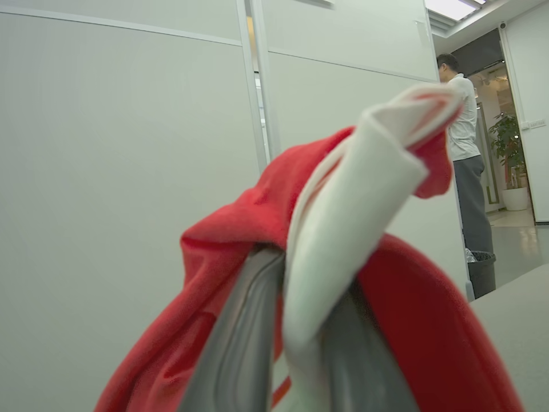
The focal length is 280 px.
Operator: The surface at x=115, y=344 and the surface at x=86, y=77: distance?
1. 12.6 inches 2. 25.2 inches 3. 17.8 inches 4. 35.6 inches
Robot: 2.
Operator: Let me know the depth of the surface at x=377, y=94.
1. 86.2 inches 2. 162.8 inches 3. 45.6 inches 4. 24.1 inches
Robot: 3.
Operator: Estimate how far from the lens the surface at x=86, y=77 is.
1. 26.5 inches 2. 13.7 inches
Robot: 1.
